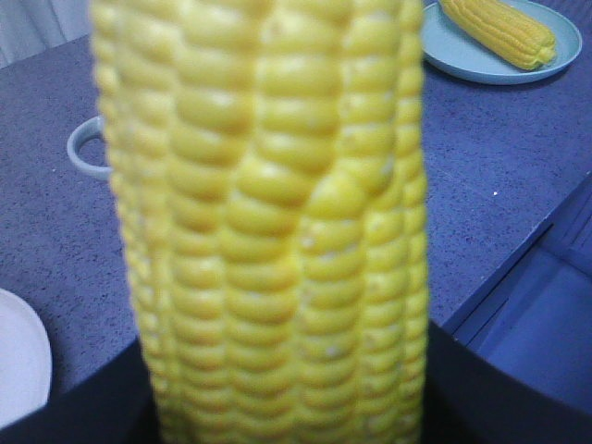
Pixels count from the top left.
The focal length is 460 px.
which farther the surface at (259,202) or the surface at (56,91) = the surface at (56,91)
depth at the surface at (489,199) = 42.4cm
estimated 3D distance, the surface at (314,191) to the surface at (45,250) = 41.0cm
viewer distance to the surface at (314,191) = 6.3cm
the surface at (97,365) distance from the surface at (418,389) = 31.7cm
